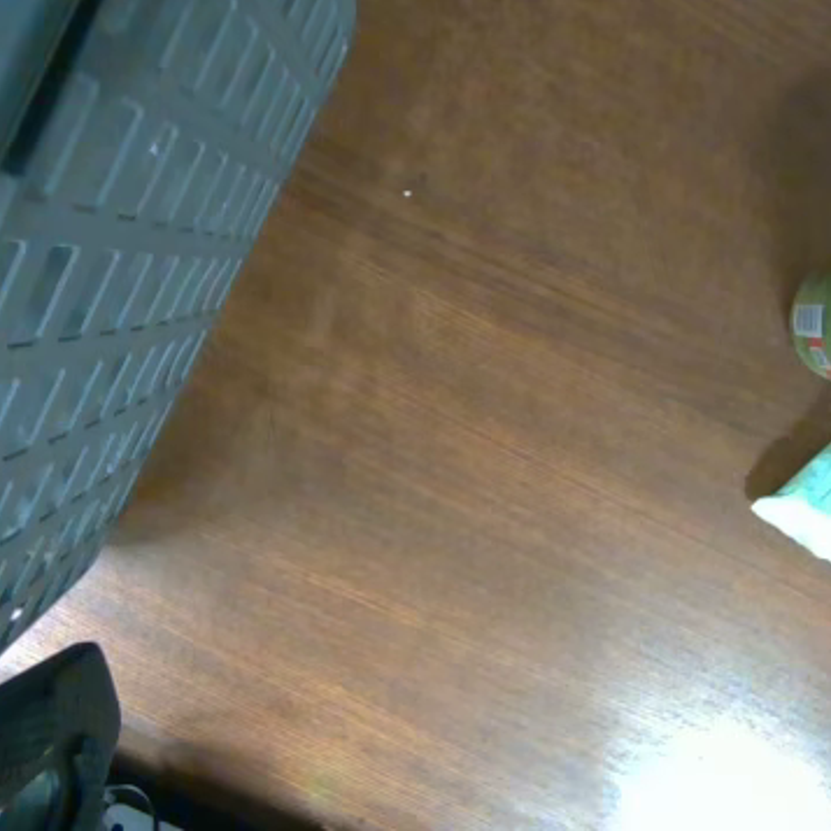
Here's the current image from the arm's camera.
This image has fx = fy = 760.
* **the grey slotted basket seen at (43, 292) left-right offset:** left by 10.9 cm
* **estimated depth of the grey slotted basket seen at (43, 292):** 18.2 cm
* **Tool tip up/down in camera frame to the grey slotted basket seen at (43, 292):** up
